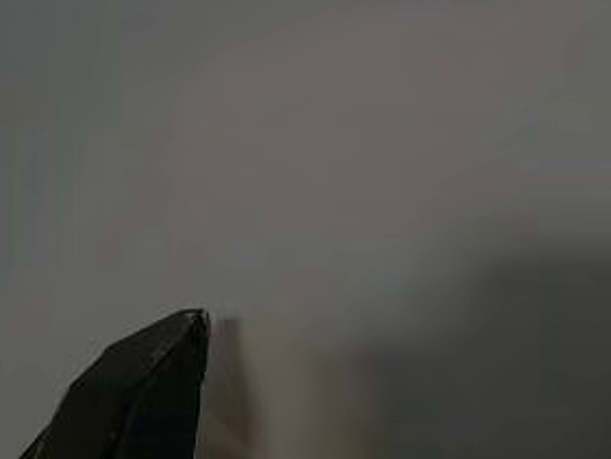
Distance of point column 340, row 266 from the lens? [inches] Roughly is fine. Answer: About 5 in
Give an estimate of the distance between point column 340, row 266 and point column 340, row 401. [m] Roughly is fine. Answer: About 0.02 m
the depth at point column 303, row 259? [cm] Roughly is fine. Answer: About 13 cm
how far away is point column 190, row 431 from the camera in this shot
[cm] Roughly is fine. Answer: About 10 cm
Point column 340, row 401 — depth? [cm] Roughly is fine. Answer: About 13 cm
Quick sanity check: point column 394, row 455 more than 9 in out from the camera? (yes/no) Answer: No
